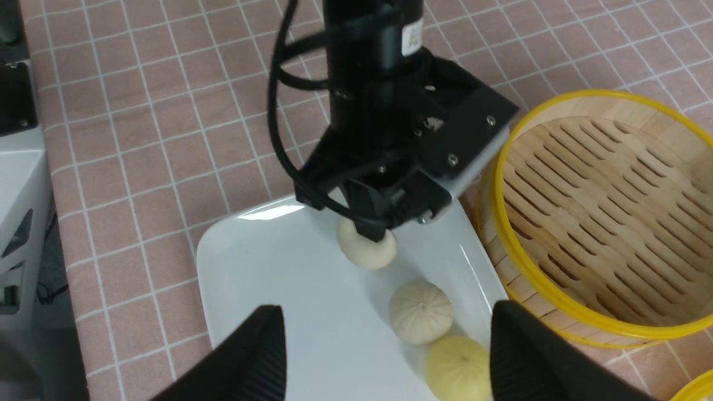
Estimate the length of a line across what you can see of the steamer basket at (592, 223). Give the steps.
Physical span ≈ 22.8 cm
Edges: (593, 90), (593, 345)
Span in the image = 345 - 90 = 255 px
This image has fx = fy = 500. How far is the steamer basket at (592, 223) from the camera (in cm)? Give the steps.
Depth = focal length * physical span / span in the image = 500 * 22.8 / 255 = 44.7 cm
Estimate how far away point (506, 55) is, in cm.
56.5
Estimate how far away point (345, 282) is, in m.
0.45
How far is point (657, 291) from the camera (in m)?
0.43
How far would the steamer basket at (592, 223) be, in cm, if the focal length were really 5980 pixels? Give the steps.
Depth = focal length * physical span / span in the image = 5980 * 22.8 / 255 = 534.7 cm
